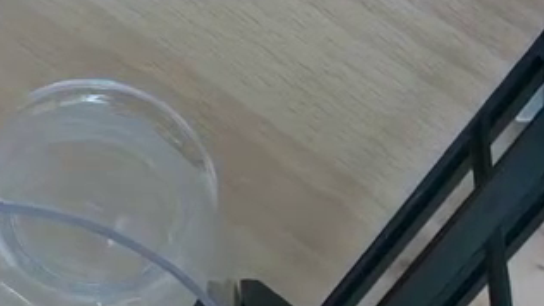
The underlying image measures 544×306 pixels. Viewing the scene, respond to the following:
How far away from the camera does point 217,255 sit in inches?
6.44

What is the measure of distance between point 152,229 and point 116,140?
0.028 metres

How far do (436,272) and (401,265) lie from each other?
201 millimetres

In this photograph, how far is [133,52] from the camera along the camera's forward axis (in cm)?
14.7

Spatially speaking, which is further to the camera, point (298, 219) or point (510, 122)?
point (510, 122)

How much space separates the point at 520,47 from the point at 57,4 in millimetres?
124

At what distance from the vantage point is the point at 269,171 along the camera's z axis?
16.2cm

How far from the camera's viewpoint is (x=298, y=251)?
170 millimetres

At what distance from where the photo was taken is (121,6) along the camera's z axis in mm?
144

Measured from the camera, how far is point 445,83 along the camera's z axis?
166 mm

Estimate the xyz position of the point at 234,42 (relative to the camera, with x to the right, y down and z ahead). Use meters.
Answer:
(-0.011, -0.029, 0.152)

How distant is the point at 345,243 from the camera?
172mm

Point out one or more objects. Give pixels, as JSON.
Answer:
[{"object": "clear cup", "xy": [69, 263]}]

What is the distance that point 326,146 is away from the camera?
0.164 m

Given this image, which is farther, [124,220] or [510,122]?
[510,122]

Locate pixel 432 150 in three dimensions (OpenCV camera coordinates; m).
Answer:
(0.044, 0.000, 0.170)

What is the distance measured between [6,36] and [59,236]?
57 mm

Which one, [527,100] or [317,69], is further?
[527,100]
